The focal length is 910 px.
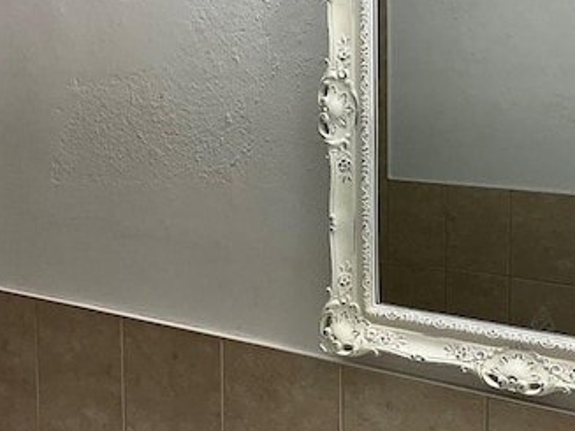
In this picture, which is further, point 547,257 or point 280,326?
point 280,326

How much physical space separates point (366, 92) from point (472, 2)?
7.5 inches

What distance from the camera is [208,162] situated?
5.02 ft

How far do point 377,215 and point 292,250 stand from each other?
194mm

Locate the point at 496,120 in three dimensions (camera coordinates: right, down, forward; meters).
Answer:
(0.28, -0.13, 1.21)

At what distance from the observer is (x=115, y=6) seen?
162 centimetres

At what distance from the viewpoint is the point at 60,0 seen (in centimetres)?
171

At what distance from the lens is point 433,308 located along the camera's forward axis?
1.26 m

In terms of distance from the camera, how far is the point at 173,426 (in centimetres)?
165

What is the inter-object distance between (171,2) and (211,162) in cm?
28

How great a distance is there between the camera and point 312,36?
1365mm

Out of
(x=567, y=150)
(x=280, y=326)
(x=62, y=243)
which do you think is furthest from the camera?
(x=62, y=243)

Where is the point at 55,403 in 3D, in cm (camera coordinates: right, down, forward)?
(-46, 37, 184)

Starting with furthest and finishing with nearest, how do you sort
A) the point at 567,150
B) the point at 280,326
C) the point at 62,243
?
1. the point at 62,243
2. the point at 280,326
3. the point at 567,150

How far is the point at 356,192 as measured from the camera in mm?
1303

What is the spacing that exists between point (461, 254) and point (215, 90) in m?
0.51

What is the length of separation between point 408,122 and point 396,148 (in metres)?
0.04

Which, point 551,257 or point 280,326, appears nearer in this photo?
point 551,257

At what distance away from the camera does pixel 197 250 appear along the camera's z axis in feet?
5.16

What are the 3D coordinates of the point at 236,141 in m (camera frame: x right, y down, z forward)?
(-0.08, -0.12, 1.49)

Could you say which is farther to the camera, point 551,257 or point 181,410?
point 181,410

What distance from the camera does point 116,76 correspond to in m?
1.64

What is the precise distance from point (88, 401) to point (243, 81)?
0.72m
